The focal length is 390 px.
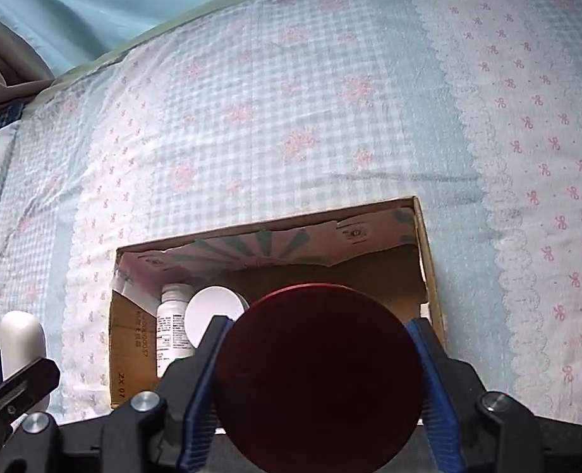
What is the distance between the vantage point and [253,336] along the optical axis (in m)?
0.091

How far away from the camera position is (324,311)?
90mm

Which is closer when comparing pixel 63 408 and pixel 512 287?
pixel 512 287

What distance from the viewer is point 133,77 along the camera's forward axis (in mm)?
647

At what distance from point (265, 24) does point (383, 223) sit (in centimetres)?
41.7

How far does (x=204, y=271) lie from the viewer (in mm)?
413

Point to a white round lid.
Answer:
(213,307)

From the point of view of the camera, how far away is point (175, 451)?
64 mm

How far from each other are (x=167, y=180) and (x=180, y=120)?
0.334 ft

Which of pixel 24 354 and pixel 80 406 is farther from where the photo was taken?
pixel 80 406

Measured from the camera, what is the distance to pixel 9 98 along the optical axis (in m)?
0.823

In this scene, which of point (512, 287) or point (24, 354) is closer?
point (24, 354)

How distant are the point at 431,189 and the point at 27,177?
79.4cm

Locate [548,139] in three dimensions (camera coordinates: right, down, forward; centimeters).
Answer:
(26.8, -10.0, 33.4)

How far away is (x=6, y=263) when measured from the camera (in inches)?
25.34

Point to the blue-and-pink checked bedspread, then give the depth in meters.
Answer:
[317, 101], 0.463 meters

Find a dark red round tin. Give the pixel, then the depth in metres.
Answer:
(320, 382), 0.086 metres

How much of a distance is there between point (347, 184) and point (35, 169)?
67.9 centimetres

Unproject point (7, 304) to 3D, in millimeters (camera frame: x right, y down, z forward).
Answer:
(-553, 135, 602)

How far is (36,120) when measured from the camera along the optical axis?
2.514 ft
